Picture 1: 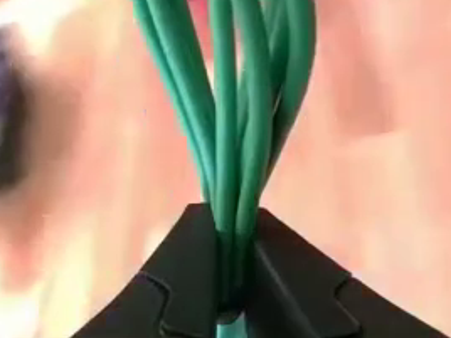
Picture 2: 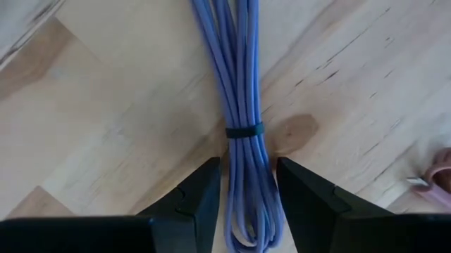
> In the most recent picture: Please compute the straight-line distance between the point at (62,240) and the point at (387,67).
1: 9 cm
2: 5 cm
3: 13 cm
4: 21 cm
3: 13 cm
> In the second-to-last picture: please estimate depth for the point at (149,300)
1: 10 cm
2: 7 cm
2: 7 cm
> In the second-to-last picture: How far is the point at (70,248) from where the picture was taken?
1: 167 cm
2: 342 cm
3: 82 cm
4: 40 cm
4: 40 cm
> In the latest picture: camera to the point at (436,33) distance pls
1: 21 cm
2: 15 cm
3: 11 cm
3: 11 cm
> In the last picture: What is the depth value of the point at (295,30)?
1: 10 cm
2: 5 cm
1: 10 cm
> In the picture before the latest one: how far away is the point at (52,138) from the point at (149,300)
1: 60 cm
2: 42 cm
2: 42 cm
